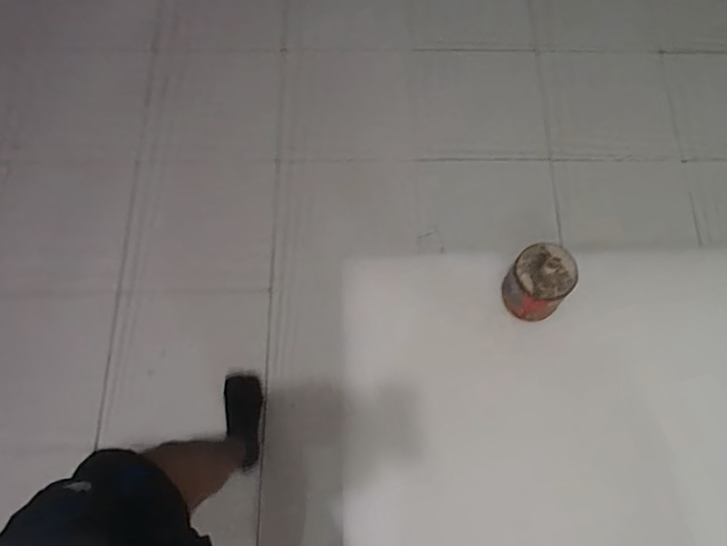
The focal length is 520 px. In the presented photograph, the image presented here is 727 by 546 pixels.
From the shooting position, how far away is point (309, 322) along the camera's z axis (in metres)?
1.38

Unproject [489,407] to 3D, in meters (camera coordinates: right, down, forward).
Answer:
(0.327, 0.349, 1.312)

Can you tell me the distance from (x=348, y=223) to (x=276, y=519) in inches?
31.01

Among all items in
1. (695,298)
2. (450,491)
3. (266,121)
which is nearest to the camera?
(450,491)

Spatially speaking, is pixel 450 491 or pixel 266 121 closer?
pixel 450 491

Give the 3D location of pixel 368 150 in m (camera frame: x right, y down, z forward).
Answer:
(0.019, -0.362, 1.583)

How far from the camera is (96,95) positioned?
175.9 cm

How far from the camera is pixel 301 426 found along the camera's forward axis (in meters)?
1.27

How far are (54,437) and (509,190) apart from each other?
4.525 ft

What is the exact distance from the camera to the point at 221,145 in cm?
166.2

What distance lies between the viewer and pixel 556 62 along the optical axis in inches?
62.79

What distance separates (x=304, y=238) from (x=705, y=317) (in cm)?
113.2

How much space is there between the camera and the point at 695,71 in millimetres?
1569

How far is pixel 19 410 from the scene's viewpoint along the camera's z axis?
4.513ft

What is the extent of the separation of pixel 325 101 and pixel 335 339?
775 millimetres

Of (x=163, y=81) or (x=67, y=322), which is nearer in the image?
(x=67, y=322)

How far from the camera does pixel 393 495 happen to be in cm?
122.2

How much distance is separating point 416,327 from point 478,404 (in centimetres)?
25.8

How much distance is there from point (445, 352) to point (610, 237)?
23.28 inches

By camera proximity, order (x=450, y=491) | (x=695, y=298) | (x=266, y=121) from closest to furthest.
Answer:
(x=450, y=491) < (x=695, y=298) < (x=266, y=121)

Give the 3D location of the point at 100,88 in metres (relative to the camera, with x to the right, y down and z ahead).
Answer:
(-0.820, -0.575, 1.762)

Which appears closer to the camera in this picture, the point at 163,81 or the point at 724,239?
the point at 724,239

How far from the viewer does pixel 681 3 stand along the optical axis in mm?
1678
